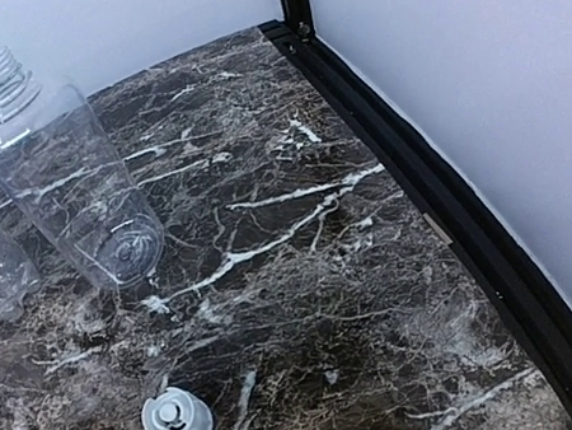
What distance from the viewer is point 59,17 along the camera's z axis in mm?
432

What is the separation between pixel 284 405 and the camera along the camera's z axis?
219 millimetres

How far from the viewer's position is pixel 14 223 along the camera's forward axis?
36.0cm

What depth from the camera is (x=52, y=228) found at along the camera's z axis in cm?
22.4

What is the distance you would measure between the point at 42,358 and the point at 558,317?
1.132ft

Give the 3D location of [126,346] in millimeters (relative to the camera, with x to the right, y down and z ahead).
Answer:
(-102, 83, 257)

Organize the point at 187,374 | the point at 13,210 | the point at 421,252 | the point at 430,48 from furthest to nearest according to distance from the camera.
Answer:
the point at 13,210 → the point at 430,48 → the point at 421,252 → the point at 187,374

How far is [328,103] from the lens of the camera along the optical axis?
38.4 centimetres

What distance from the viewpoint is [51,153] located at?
200 millimetres

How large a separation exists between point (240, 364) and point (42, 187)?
5.81 inches

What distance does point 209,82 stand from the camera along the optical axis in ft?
1.43

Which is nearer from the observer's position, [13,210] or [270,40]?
[13,210]

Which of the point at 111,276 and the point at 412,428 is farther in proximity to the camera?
the point at 111,276

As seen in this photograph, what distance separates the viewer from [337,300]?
0.25 m

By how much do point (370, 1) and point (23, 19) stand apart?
1.268ft

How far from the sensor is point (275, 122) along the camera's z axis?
36.9cm

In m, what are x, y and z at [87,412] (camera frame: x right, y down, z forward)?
(-0.124, 0.121, 0.231)

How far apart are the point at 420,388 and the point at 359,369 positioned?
3.5 centimetres

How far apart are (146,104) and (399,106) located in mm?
256

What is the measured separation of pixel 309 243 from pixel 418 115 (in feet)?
0.59

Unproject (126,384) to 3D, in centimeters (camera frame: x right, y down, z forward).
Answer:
(-9.8, 10.2, 24.0)

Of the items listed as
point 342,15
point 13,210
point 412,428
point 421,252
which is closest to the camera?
point 412,428

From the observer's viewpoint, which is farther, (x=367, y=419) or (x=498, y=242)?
(x=498, y=242)
